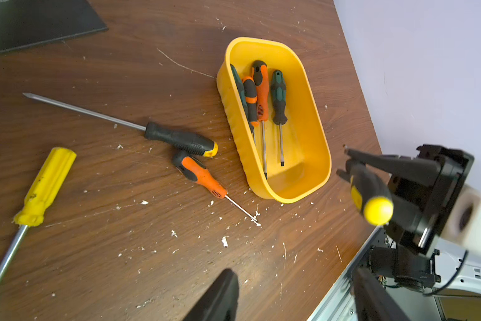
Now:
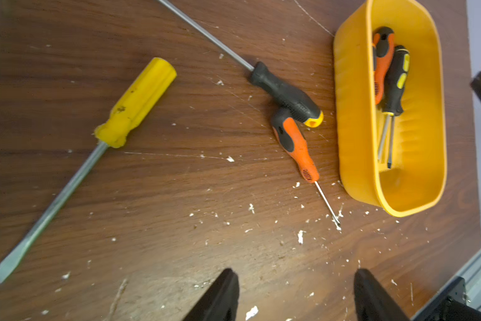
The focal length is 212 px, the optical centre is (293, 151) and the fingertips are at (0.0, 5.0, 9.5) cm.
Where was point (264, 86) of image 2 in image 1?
[159, 138]
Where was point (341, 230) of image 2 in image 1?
[261, 225]
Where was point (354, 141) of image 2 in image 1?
[247, 156]
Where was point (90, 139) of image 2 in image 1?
[11, 226]
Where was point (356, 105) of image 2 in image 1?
[241, 130]
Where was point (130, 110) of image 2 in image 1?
[41, 195]
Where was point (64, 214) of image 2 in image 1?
[3, 289]
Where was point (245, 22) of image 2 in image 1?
[131, 92]
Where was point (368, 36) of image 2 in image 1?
[232, 81]
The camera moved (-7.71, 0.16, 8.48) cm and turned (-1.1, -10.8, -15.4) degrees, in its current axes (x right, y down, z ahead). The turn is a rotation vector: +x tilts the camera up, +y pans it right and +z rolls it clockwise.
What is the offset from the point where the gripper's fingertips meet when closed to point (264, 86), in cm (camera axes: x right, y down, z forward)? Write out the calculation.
Match in image 1: (159, 138)
Lens distortion: small
With the camera's turn undone = (159, 138) rotated by (1.1, 10.8, 15.4) degrees = (217, 108)
Disparity in x = 217 - 264 = -47 px
Pixels from centre = 217 - 293 = -76 px
Depth = (focal length · move right - pixels from centre · move ahead) / disparity = (212 · (-7.71) - (-76) · 8.48) / (-47) = (-1634.52 - (-644.48)) / (-47) = -990.04 / (-47) = 21.1 cm
Right of the camera ≈ -2.9 cm
Down from the camera ≈ -6.0 cm
From the fingertips = (right, down, depth) - fingertips = (-2.9, -6.0, 21.1) - (0.0, 5.0, 9.5) = (-2.9, -11.0, 11.6) cm
Would the fingertips close on that exact spot? no
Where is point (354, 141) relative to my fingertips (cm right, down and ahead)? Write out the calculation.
Match in image 1: (247, 156)
Lens distortion: small
With the camera's turn undone = (247, 156) rotated by (1.1, 10.8, 15.4) degrees = (288, 145)
Disparity in x = 288 - 354 = -66 px
Pixels from centre = 288 - 293 = -5 px
Depth = (focal length · move right - pixels from centre · move ahead) / disparity = (212 · (-7.71) - (-5) · 8.48) / (-66) = (-1634.52 - (-42.4)) / (-66) = -1592.12 / (-66) = 24.1 cm
Right of the camera = (x - centre x) · depth / focal length = (354 - 293) · 24.1 / 212 = 6.9 cm
Down from the camera = (y - centre y) · depth / focal length = (141 - 151) · 24.1 / 212 = -1.1 cm
From the fingertips = (right, down, depth) - fingertips = (6.9, -1.1, 24.1) - (0.0, 5.0, 9.5) = (6.9, -6.1, 14.6) cm
Would the fingertips close on that exact spot? no
